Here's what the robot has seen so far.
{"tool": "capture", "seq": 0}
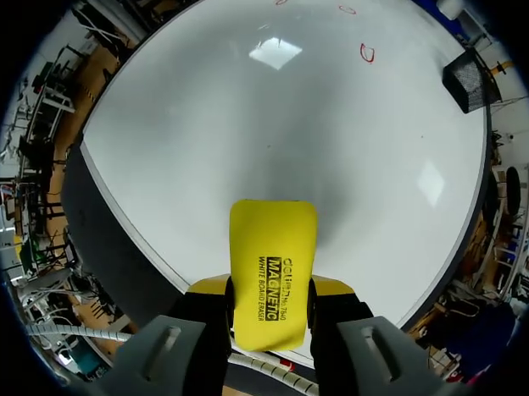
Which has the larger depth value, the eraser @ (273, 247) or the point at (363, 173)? The point at (363, 173)
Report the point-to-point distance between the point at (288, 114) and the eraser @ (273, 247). 4.7 in
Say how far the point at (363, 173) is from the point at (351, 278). 4.0 in
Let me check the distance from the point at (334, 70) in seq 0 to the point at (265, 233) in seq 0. 7.0 in
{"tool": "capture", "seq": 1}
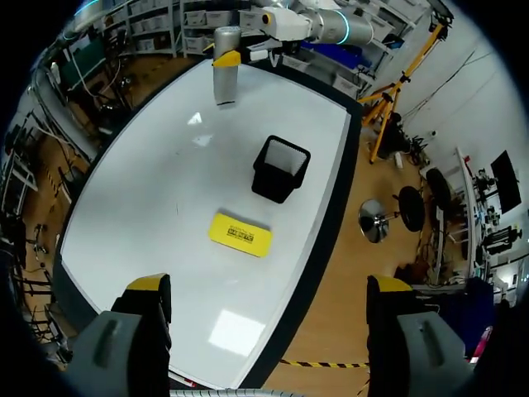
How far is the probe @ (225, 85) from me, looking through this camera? 11.6 in
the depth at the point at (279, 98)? 17.9 in
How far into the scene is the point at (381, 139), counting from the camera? 57.2 in
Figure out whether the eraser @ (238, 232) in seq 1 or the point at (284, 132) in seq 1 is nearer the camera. The eraser @ (238, 232) in seq 1
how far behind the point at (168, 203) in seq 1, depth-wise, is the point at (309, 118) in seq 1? 5.4 in
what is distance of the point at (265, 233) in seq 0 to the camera 3.4 in
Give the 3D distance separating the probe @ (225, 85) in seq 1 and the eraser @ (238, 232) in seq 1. 11.7 in
